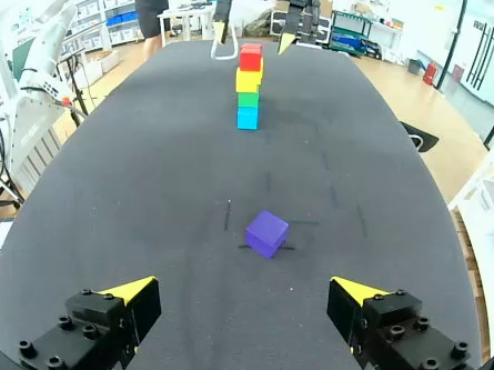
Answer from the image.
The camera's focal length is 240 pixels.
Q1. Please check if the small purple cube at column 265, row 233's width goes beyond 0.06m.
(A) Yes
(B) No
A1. (B)

